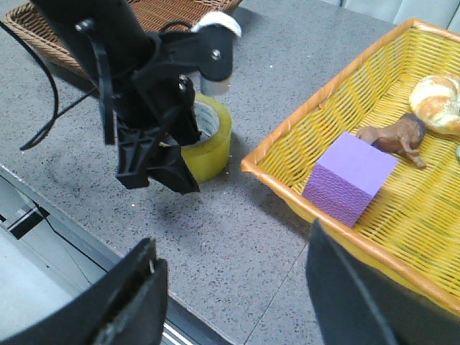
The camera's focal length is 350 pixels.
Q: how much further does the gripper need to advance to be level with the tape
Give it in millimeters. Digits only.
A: 275
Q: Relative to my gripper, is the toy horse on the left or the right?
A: right
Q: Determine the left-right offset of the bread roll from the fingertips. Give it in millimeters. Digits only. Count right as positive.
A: 250
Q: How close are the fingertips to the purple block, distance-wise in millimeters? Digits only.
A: 237
